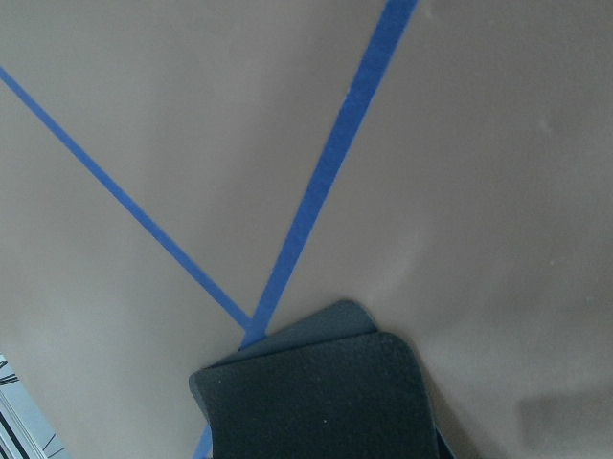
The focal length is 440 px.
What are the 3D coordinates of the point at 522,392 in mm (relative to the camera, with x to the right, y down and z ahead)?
(74, 57, 151)

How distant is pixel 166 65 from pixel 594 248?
0.20 m

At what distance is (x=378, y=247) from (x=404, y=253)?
0.036 feet

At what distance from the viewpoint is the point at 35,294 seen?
439mm

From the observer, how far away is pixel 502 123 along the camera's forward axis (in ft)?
0.43

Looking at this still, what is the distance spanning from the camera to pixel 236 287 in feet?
0.77

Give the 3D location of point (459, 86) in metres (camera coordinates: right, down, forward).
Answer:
(0.047, -0.044, 0.136)

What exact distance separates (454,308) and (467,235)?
0.093 ft

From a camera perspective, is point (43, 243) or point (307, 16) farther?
point (43, 243)

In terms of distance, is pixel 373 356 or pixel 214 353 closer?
pixel 373 356

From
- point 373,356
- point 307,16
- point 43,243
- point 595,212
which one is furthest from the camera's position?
point 43,243

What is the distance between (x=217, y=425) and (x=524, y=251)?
0.21 m

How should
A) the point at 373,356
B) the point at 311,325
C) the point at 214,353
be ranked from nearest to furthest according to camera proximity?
1. the point at 373,356
2. the point at 311,325
3. the point at 214,353

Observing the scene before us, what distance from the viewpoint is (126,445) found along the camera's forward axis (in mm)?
401

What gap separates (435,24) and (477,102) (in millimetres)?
27

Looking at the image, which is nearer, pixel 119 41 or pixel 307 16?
pixel 307 16

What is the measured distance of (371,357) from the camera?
0.604 feet

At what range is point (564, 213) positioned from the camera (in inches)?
5.05

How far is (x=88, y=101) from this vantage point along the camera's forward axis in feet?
0.90

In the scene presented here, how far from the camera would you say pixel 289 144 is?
0.605 ft

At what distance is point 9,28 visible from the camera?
31.3 centimetres

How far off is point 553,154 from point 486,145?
1.9 cm

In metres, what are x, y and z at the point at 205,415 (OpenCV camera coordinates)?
(-0.065, 0.121, 0.284)
